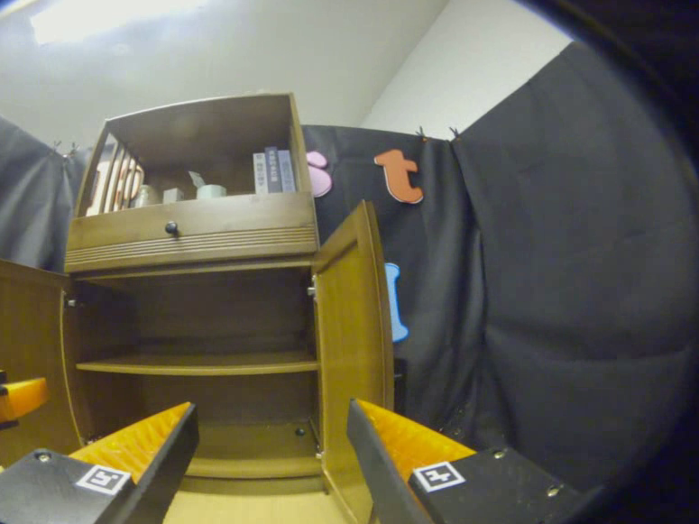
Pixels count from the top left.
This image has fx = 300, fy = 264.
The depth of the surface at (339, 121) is 2515 millimetres.
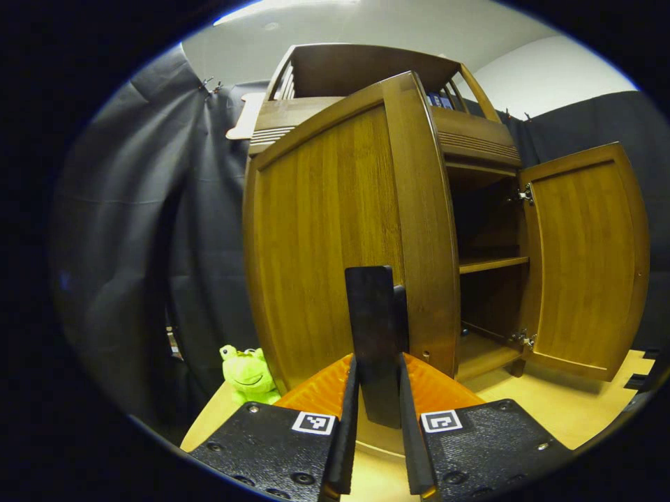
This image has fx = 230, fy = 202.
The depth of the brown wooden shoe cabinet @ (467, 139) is 327 millimetres.
